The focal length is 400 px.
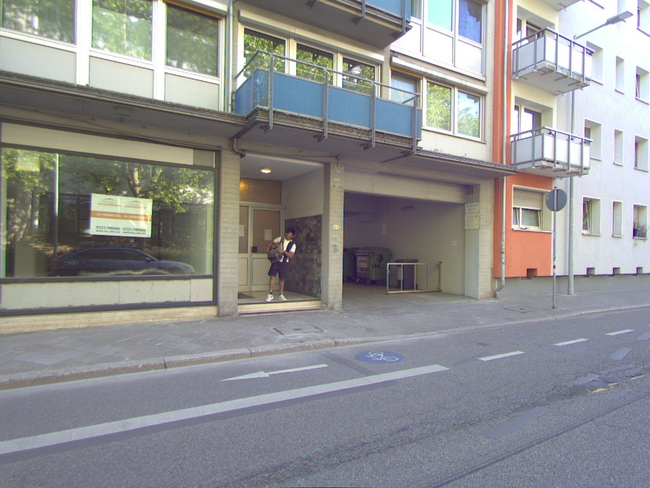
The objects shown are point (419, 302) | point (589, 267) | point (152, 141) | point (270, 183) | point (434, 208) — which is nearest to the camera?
point (152, 141)

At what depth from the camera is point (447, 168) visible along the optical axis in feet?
36.9

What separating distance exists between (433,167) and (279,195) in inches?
173

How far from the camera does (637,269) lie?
16973 mm

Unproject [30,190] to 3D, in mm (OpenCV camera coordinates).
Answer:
(-7943, -1392, 10850)

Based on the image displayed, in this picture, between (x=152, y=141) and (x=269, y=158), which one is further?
(x=269, y=158)

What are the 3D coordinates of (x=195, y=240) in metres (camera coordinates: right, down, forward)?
(-3.00, -0.07, 9.28)

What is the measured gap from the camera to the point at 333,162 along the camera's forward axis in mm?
9487

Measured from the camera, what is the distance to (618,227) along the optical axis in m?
16.0

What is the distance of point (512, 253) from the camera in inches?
498

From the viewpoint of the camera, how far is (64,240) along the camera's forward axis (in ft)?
61.2

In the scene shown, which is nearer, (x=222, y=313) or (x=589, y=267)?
(x=222, y=313)

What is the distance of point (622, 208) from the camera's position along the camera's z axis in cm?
1619

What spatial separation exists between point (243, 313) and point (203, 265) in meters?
1.36

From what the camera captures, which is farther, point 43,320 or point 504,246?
point 504,246

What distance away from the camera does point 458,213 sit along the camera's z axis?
42.4 ft

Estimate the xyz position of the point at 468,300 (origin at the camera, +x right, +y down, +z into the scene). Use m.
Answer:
(4.02, 1.51, 11.17)

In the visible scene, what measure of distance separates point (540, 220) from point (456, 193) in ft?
12.2

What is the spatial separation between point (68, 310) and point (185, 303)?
193cm

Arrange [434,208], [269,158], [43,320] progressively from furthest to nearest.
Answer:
[434,208], [269,158], [43,320]

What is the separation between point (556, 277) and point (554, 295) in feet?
6.78

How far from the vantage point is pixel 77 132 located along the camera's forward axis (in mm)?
7018

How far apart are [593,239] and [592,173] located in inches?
94.2
